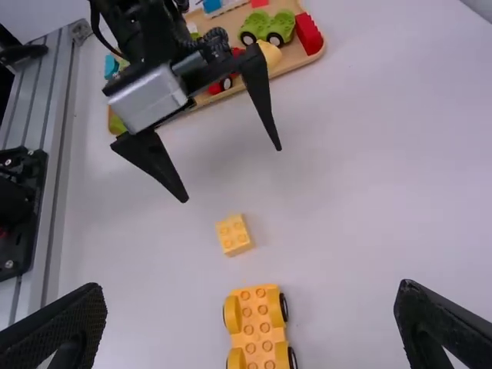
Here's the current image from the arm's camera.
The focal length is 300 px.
- the wooden tray at pixel (303, 63) along-axis offset from fingertips: 42.3 cm.
- the red block at pixel (309, 34) along-axis offset from fingertips: 42.9 cm.
- gripper-frame in-plane end effector move to the red block at pixel (309, 34): 9.0 cm to the right, 8.3 cm up.
- the wooden tray at pixel (303, 63) L/R of the gripper: Right.
